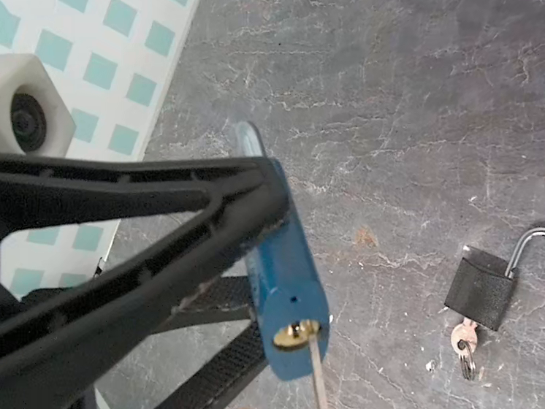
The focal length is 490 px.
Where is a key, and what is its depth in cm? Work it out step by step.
Pixel: (465, 334)
Edge pixels: (464, 318), (464, 377)
Size in pixels = 377 - 318 = 59 px
Actual size ~ 3.1 cm
Distance = focal length * actual size / size in pixels = 490 * 3.1 / 59 = 25.7 cm
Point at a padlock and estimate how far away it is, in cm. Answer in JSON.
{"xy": [483, 283], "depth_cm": 26.8}
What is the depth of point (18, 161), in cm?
10.2
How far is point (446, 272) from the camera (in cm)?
29.5
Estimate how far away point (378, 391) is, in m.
0.309
